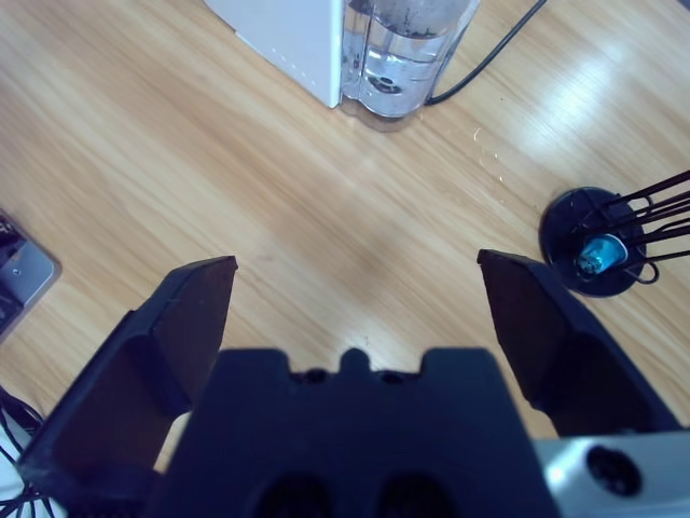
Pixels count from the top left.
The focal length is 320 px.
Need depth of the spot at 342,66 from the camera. 263 mm
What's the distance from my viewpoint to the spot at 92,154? 291 mm
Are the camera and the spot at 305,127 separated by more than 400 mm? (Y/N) N
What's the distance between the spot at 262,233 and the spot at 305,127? 113 mm
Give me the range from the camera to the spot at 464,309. 303 mm
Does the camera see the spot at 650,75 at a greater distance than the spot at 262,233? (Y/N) Y
